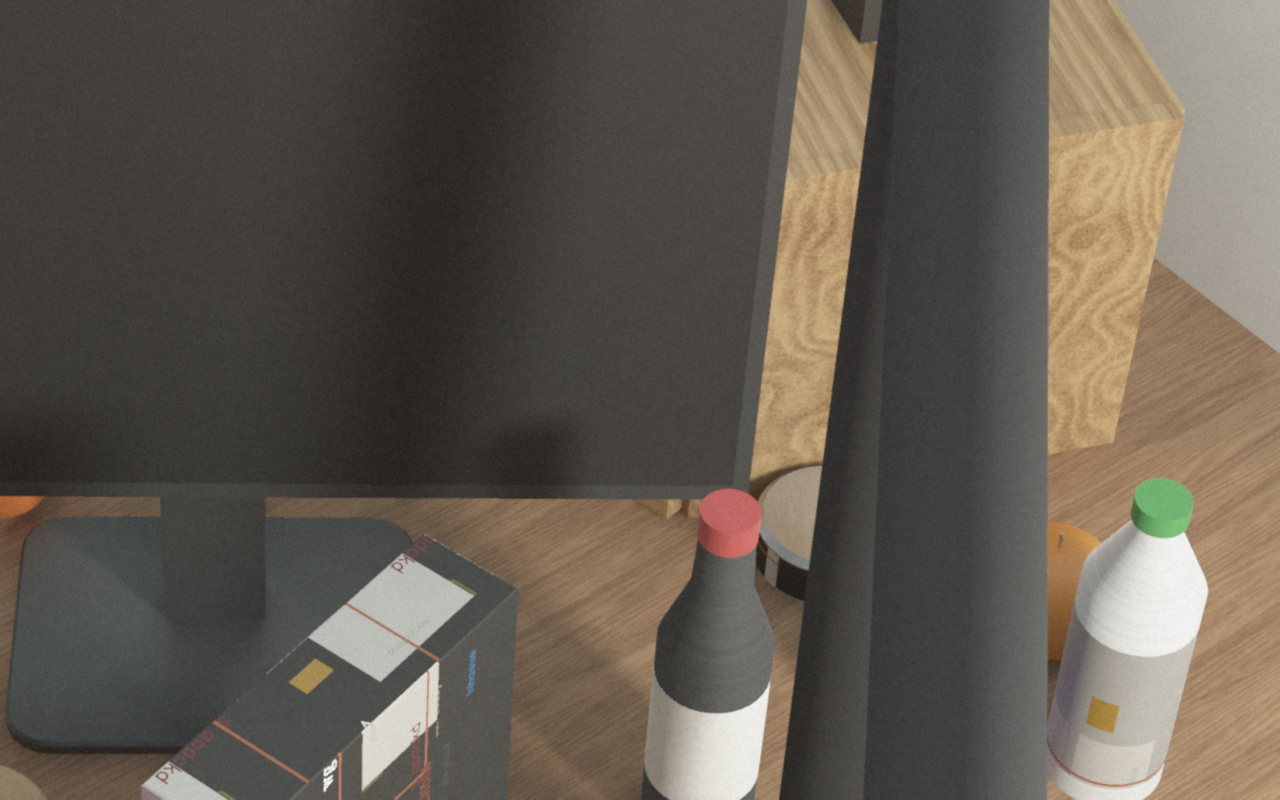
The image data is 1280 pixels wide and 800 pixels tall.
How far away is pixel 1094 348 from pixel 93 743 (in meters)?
0.615

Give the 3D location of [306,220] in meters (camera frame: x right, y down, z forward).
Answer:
(-0.164, -0.088, 1.727)

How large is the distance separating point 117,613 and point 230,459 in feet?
0.491

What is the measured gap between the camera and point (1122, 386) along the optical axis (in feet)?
6.774

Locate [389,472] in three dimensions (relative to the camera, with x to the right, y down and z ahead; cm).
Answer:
(-13.2, 3.8, 185.2)

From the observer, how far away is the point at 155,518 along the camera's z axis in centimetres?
199.0

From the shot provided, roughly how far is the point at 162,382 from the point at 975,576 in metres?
0.830

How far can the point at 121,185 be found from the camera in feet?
5.593

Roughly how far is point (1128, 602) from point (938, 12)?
2.112 feet

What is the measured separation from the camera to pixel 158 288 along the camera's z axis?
5.751 feet

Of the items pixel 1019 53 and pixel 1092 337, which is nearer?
pixel 1019 53

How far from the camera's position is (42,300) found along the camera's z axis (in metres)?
1.754

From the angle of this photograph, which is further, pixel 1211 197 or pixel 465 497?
pixel 1211 197

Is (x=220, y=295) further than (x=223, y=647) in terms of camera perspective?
No

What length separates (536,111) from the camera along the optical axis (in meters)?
1.687

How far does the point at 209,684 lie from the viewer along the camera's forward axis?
1.904m

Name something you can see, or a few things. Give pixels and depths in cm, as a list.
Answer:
- bottle [1127, 652]: 180.9 cm

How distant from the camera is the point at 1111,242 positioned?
1.976 m
